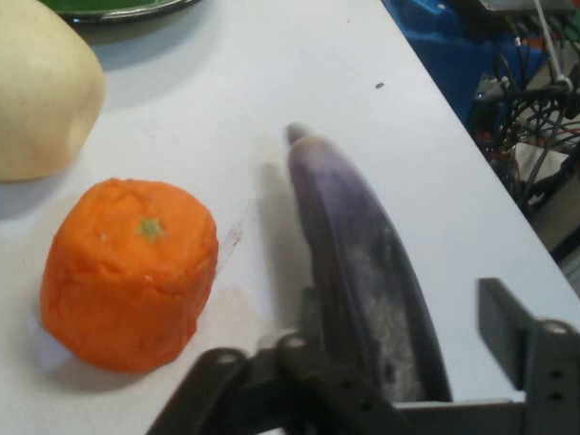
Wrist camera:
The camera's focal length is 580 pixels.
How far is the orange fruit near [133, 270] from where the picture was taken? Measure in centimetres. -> 18.5 centimetres
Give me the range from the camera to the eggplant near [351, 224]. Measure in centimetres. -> 23.0 centimetres
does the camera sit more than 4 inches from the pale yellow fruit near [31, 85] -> yes
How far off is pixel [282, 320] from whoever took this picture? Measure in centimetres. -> 24.7 centimetres
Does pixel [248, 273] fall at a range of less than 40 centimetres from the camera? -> yes
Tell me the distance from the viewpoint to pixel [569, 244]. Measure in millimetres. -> 547 millimetres
